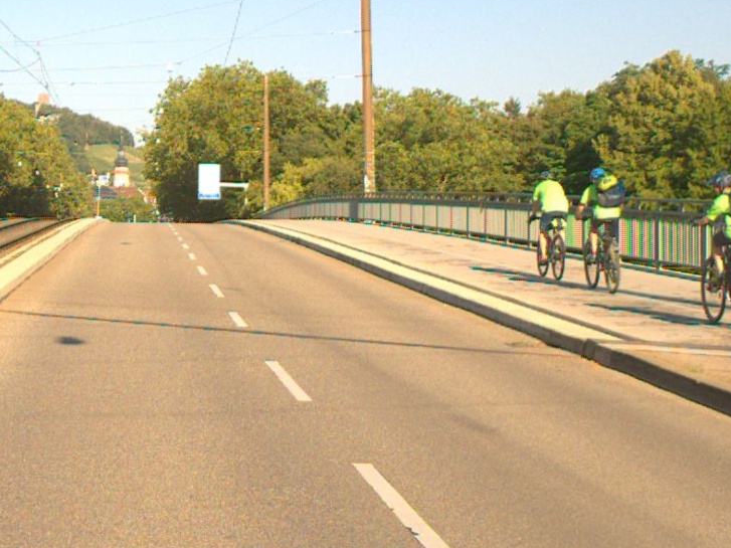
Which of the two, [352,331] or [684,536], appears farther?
[352,331]

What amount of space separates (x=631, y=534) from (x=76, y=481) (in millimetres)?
2987

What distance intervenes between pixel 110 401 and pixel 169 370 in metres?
2.20

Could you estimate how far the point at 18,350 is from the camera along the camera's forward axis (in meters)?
16.1

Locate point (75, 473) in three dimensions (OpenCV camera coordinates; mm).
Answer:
(-1648, 1088, 9199)

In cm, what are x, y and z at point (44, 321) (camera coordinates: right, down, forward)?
(-388, 56, 1945)

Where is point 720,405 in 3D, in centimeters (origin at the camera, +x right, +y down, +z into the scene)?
(275, 98, 1321)

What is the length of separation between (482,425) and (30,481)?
3746 mm

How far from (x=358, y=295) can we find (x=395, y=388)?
1159 centimetres

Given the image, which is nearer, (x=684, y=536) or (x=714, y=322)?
(x=684, y=536)

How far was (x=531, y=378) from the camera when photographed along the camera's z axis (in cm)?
1466

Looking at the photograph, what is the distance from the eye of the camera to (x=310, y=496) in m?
8.72

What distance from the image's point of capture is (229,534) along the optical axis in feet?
25.0

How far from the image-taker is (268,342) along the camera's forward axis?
1746 centimetres

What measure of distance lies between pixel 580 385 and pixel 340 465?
4.89 m

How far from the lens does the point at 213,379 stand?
14017 mm

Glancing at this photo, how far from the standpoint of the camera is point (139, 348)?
54.2 feet

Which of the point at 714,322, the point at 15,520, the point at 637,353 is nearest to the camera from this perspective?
the point at 15,520

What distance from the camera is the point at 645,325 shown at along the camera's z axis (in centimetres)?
1800

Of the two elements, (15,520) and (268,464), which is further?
(268,464)

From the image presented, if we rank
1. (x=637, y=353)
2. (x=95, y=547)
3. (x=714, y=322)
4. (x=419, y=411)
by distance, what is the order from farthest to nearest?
(x=714, y=322) → (x=637, y=353) → (x=419, y=411) → (x=95, y=547)

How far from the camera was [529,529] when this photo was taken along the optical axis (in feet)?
26.4

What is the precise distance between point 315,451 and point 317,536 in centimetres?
254
